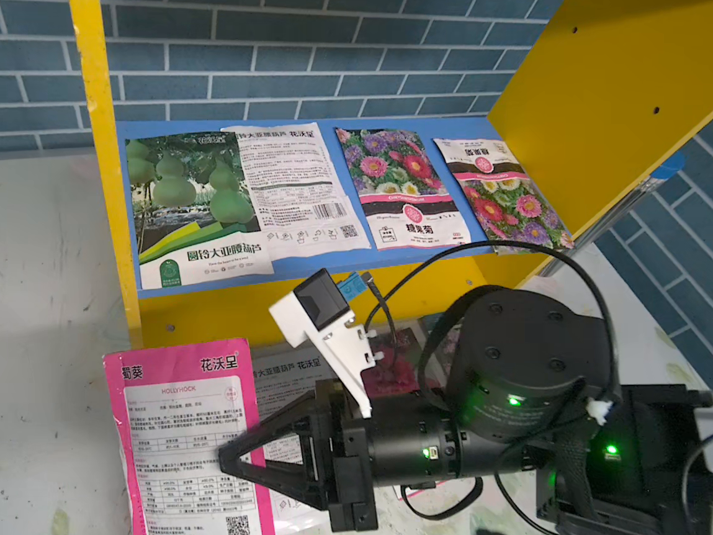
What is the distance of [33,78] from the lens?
1.582ft

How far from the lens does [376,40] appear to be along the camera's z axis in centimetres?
69.1

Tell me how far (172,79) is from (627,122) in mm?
544

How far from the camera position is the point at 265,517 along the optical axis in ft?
0.930

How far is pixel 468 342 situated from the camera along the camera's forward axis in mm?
223

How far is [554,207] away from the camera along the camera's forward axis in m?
0.573

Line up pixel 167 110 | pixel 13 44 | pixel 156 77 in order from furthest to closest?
pixel 167 110
pixel 156 77
pixel 13 44

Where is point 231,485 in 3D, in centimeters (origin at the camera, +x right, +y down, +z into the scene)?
(-9.0, 14.8, 27.9)

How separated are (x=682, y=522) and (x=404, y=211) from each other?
0.318 metres

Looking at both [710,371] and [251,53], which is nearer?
[251,53]

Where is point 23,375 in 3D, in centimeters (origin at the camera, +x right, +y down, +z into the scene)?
(-34.2, 10.3, 36.5)

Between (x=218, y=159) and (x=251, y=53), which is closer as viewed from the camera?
(x=218, y=159)

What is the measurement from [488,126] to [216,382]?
1.656ft

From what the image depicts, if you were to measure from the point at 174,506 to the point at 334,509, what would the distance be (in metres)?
0.128

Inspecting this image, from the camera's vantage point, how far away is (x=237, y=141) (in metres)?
0.437

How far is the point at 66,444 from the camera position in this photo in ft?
1.138

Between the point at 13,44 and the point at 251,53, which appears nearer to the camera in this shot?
the point at 13,44

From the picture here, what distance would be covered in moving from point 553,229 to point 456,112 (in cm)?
44.0

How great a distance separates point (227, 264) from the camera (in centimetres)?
35.1

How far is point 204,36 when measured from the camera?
0.553m

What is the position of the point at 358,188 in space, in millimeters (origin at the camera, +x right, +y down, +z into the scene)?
(-3, -76, 467)

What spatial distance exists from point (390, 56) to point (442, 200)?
33.3 centimetres

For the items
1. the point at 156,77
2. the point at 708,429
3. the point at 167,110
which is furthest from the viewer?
the point at 167,110
